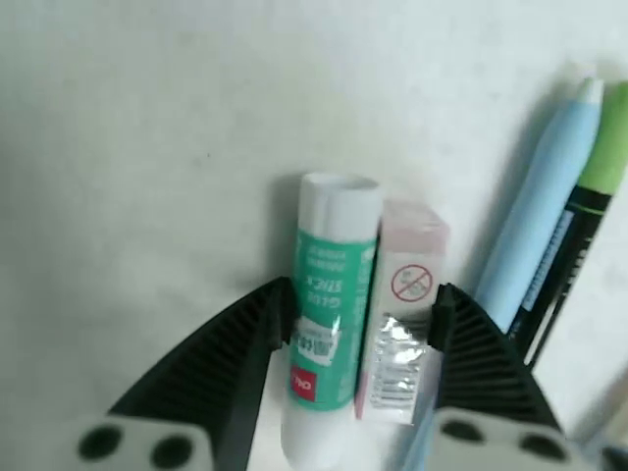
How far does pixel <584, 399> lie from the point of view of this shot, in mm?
The camera is 157 mm from pixel <584, 399>.

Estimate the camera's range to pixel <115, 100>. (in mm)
About 120 mm.

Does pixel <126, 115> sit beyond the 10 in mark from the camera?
No.

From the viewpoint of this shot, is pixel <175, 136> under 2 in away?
No.

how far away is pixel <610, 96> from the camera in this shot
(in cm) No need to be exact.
Roughly 12 cm.

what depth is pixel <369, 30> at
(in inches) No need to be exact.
About 5 in.

